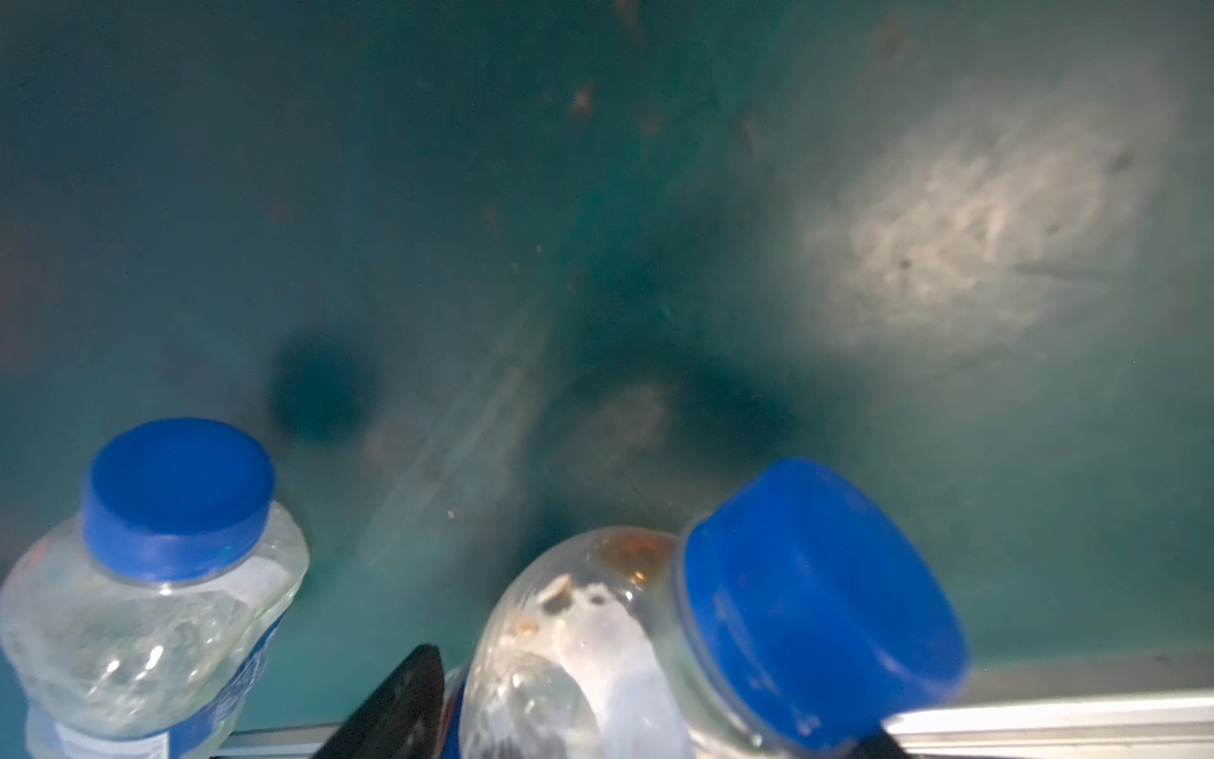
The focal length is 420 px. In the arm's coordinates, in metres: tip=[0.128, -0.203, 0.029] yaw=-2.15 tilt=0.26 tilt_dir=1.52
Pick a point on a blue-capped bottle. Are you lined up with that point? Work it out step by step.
Blue-capped bottle: pixel (145, 602)
Where the gripper would land: (615, 562)
Offset right in the image: about -0.098 m
Offset up in the image: about 0.010 m (measured parallel to the ground, though from here the point appears below the landing spot)
Image right, in the arm's axes = (cos(yaw), sin(yaw)) = (cos(-2.15), sin(-2.15)) = (-0.547, -0.837)
Image up, in the arm's axes = (-sin(yaw), cos(yaw)) = (0.837, -0.547)
Move = offset right * image right + offset up * image up = -0.098 * (-0.547, -0.837) + 0.010 * (0.837, -0.547) = (0.062, 0.077) m
New position = tip + move = (0.128, -0.203) + (0.062, 0.077) = (0.190, -0.126) m
Length of the move = sqrt(0.062^2 + 0.077^2) = 0.099 m
Lined up (within 0.02 m)? 0.099 >= 0.02, so no
